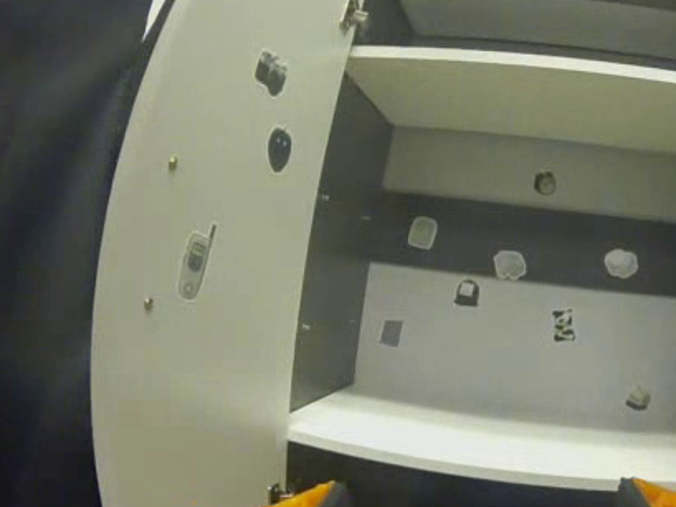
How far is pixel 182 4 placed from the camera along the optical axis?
0.288m

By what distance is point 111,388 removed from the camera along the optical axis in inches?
11.15

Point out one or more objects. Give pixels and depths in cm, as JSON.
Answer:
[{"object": "open cabinet", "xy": [521, 443], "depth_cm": 50.7}]

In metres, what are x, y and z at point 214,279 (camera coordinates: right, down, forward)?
(-0.090, 0.022, 0.374)

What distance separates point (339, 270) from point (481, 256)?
200 mm

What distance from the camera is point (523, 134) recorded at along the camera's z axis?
0.679 metres

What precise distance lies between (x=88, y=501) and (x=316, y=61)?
3.157 feet

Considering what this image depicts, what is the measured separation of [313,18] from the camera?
0.433 m

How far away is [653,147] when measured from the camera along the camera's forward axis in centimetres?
60.2

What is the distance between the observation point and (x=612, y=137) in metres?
0.605

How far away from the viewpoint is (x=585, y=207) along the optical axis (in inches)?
25.57

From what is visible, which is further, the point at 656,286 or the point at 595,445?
the point at 656,286

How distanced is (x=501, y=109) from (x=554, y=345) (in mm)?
359

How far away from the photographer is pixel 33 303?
2.695 ft

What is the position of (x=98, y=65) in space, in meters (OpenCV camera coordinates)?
(-0.534, -0.427, 0.978)

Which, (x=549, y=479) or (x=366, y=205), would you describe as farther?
(x=366, y=205)

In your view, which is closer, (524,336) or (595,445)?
(595,445)

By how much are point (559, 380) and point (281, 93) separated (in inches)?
21.07
